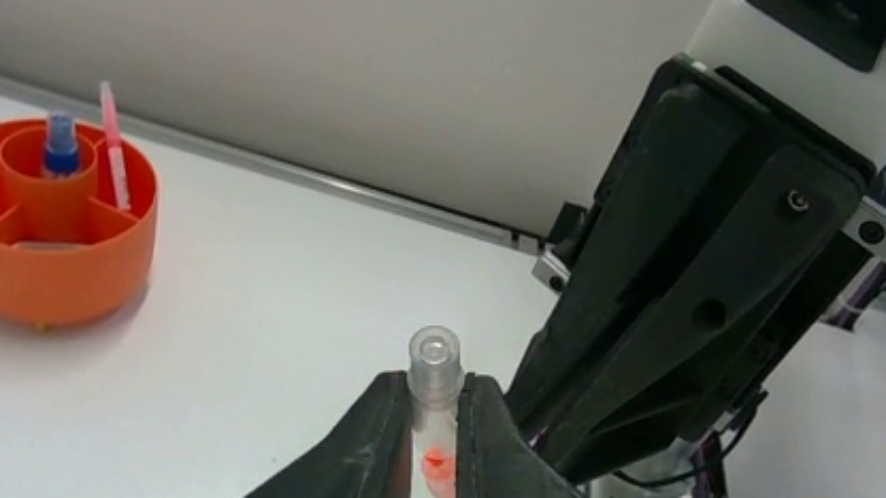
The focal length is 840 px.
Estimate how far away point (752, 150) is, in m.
0.205
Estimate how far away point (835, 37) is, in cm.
18.8
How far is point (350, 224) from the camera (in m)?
0.803
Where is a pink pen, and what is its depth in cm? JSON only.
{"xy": [107, 96], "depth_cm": 63.4}
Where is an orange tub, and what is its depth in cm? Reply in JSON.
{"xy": [41, 252], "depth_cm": 55.3}
